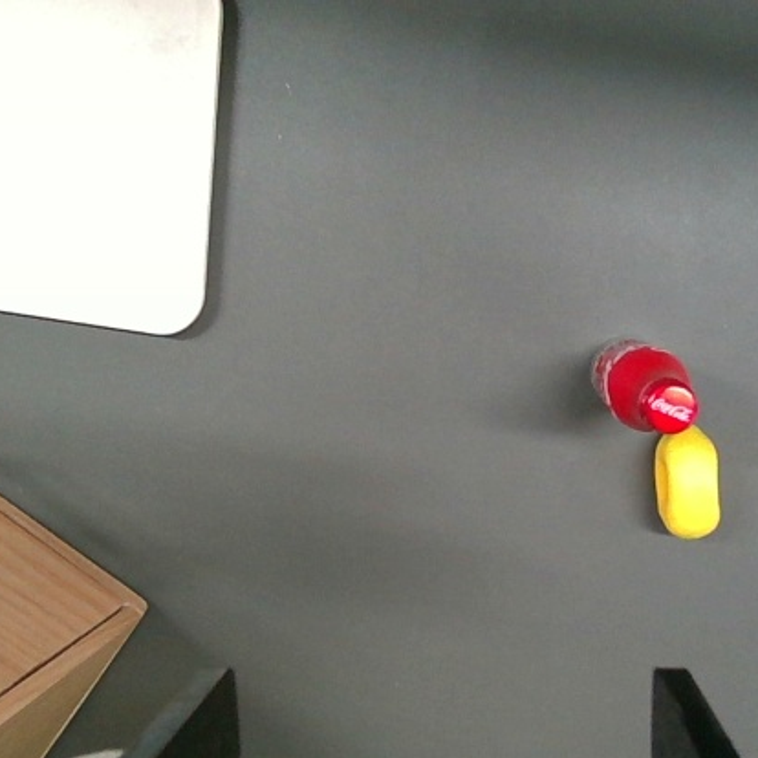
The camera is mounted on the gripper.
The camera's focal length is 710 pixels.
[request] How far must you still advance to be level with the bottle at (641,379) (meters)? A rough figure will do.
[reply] About 0.25 meters, forward only.
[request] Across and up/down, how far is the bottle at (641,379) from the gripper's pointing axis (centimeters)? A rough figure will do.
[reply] You'd move 10 centimeters right and 6 centimeters up.
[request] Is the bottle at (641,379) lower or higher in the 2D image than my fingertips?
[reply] In the 2D image, the bottle at (641,379) appears higher than the fingertips.
